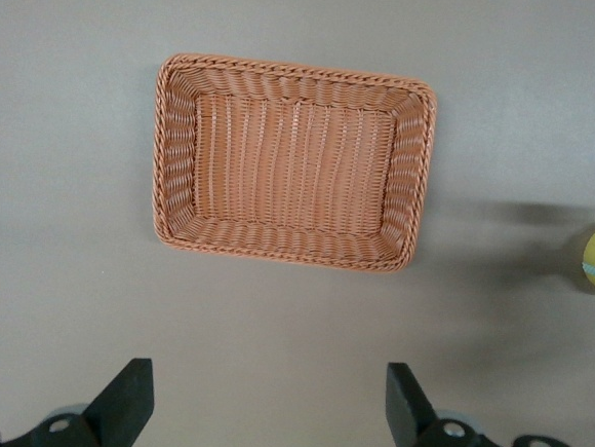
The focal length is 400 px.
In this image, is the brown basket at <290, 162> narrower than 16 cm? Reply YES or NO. NO
